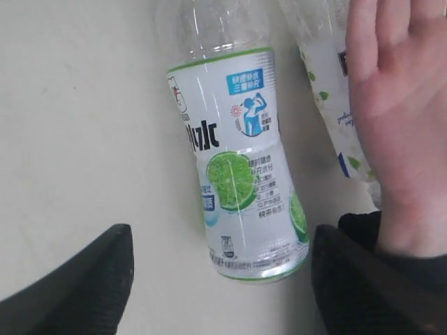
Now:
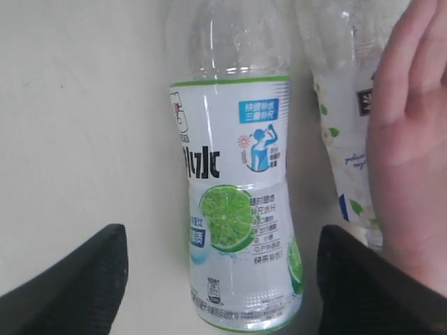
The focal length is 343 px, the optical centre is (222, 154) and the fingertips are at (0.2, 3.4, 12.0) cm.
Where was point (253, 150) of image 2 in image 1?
[245, 117]
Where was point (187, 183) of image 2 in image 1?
[195, 160]
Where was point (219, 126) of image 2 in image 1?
[212, 100]
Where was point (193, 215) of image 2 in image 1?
[202, 184]
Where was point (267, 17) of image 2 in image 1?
out of view
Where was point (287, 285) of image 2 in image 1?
[292, 235]
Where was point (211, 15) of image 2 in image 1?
[193, 3]
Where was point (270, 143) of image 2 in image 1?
[260, 109]
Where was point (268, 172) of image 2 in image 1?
[262, 135]
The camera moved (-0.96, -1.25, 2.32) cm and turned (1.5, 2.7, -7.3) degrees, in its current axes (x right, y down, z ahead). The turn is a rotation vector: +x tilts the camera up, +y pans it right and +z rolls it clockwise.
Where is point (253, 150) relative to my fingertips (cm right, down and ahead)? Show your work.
Match in image 1: (245, 117)
Lens distortion: small
Corrected for the turn = (245, 117) rotated by (-1.5, -2.7, 7.3) degrees = (233, 128)
Disparity in y = 128 - 150 = -22 px
Pixels from centre = 128 - 154 = -26 px
Depth = (focal length * move down - pixels from centre * move ahead) / disparity = (343 * (-1.25) - (-26) * 2.32) / (-22) = (-428.75 - (-60.32)) / (-22) = -368.43 / (-22) = 16.7 cm
Right of the camera = (x - centre x) * depth / focal length = (253 - 222) * 16.7 / 343 = 1.5 cm
Down from the camera = (y - centre y) * depth / focal length = (150 - 154) * 16.7 / 343 = -0.2 cm
From the fingertips = (right, down, depth) - fingertips = (1.5, -0.2, 16.7) - (0.2, 3.4, 12.0) = (1.3, -3.6, 4.7) cm
Between the fingers? no
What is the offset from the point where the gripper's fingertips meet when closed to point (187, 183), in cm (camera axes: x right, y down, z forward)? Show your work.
Match in image 1: (195, 160)
Lens distortion: small
Corrected for the turn = (195, 160) rotated by (-1.5, -2.7, 7.3) degrees = (178, 164)
Disparity in y = 164 - 183 = -19 px
Pixels from centre = 164 - 154 = 10 px
Depth = (focal length * move down - pixels from centre * move ahead) / disparity = (343 * (-1.25) - 10 * 2.32) / (-19) = (-428.75 - 23.2) / (-19) = -451.95 / (-19) = 23.8 cm
Right of the camera = (x - centre x) * depth / focal length = (187 - 222) * 23.8 / 343 = -2.4 cm
Down from the camera = (y - centre y) * depth / focal length = (183 - 154) * 23.8 / 343 = 2.0 cm
From the fingertips = (right, down, depth) - fingertips = (-2.4, 2.0, 23.8) - (0.2, 3.4, 12.0) = (-2.6, -1.4, 11.8) cm
Between the fingers? no
